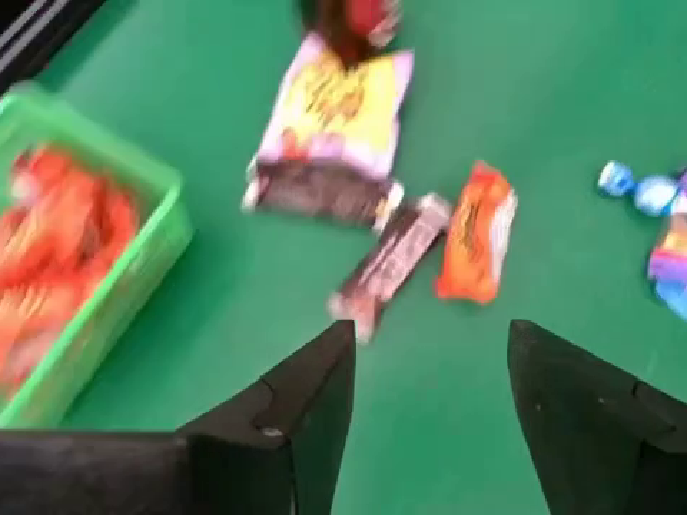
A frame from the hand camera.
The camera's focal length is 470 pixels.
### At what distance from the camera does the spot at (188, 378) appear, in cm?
About 25.5 centimetres.

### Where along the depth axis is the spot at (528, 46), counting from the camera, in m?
About 0.293 metres.

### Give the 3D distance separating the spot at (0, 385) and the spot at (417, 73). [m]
About 0.280 metres.

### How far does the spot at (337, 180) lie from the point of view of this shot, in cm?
About 26.4 centimetres.

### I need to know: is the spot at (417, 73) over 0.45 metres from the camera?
No.

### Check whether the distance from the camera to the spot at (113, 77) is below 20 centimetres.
No.

